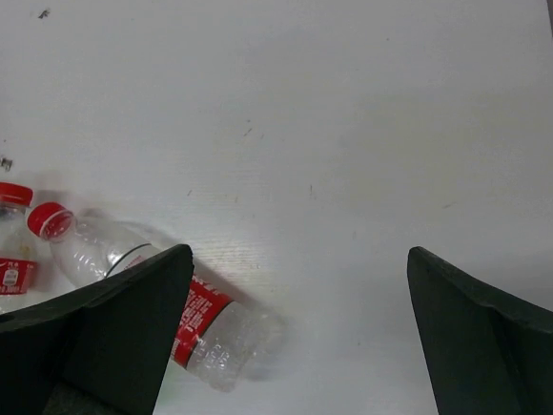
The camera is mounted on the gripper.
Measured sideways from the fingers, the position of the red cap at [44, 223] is 0.222 meters left.
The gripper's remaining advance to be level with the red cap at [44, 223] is 0.107 meters.
